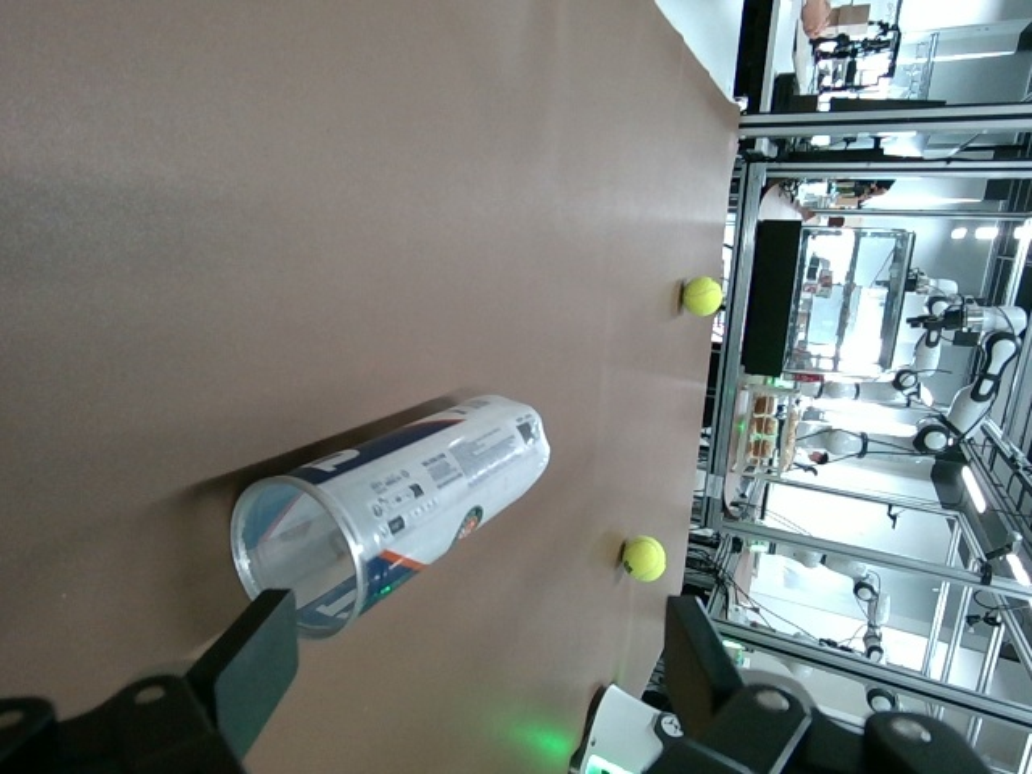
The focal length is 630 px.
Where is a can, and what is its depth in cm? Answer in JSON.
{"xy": [339, 531], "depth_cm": 28.6}
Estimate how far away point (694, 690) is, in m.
0.12
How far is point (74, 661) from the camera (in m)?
0.23
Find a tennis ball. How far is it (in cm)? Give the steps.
Position in the image: (642, 560)
Opposite edges: (643, 536), (643, 581)
Span in pixels = 581 − 536 = 45 px
True span ≈ 6.7 cm
Depth = focal length × true span / span in pixels = 630 × 6.7 / 45 = 93.8 cm
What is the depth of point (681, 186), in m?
0.97
